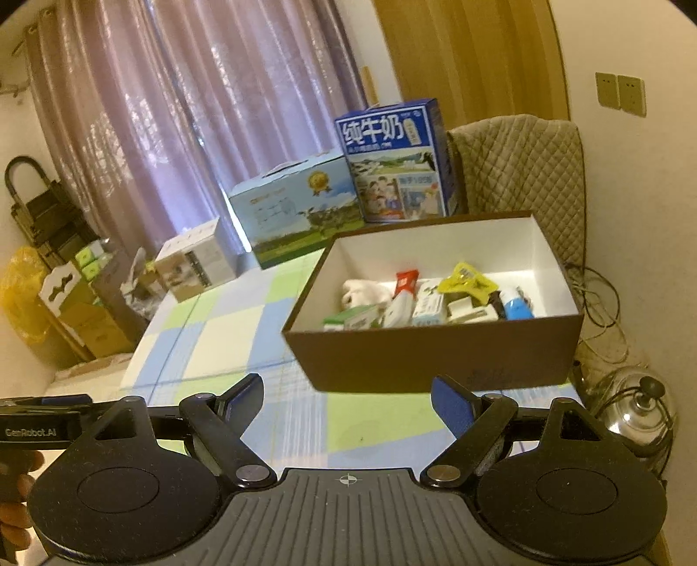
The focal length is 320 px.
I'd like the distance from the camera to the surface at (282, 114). 1.402 metres.
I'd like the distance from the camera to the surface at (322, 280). 0.498 metres.
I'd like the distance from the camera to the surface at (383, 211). 0.776 metres.
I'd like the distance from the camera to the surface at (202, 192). 1.590 metres.
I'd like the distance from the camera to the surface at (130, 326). 1.223 metres.
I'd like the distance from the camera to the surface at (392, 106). 0.615 metres.
